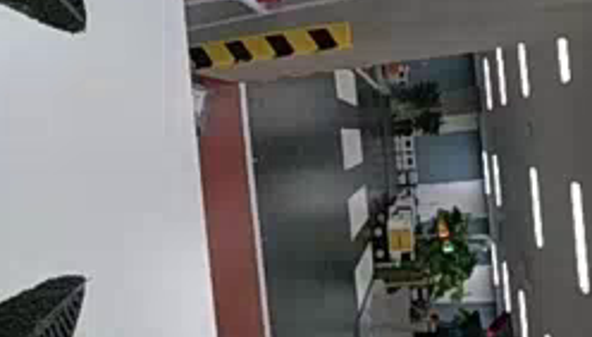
Between the point at (261, 77) and the point at (404, 51), the more distant from the lens is the point at (261, 77).
From where the picture was taken, the point at (311, 206) is about four hundred eighty centimetres away.
The point at (247, 178) is at a depth of three hundred eighteen centimetres.
Straight-line distance, the point at (564, 297) to the point at (404, 51): five hundred ninety-eight centimetres.
distance from the point at (311, 206) to the point at (259, 51) is roughly two hundred seventy centimetres
Comparing the point at (564, 297) and the point at (254, 10), the smaller distance from the camera belongs to the point at (254, 10).
In this image, the depth of the point at (259, 51) is roughly two hundred twenty-six centimetres.
